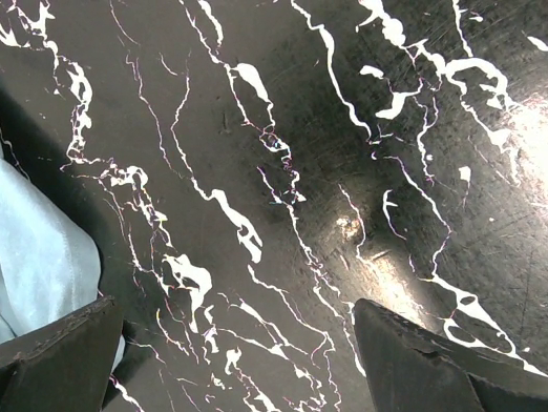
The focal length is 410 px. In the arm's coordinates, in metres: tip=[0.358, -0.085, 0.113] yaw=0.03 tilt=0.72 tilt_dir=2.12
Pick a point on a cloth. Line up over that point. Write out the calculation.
Cloth: at (44, 260)
Where the gripper would land: (308, 248)
Error right in the image ≈ -0.191 m
Error up in the image ≈ -0.025 m
Image right, in the arm's axes = (cos(yaw), sin(yaw)) = (cos(0.03), sin(0.03)) = (1.000, 0.030)
Image up, in the arm's axes = (-sin(yaw), cos(yaw)) = (-0.030, 1.000)
Move = error right × image right + error up × image up = -0.191 × (1.000, 0.030) + (-0.025) × (-0.030, 1.000) = (-0.190, -0.031) m
New position = tip + move = (0.358, -0.085) + (-0.190, -0.031) = (0.168, -0.116) m
Distance to move = √((-0.190)² + (-0.031)²) = 0.193 m
Already lined up (within 0.02 m)? 0.193 ≥ 0.02, so no
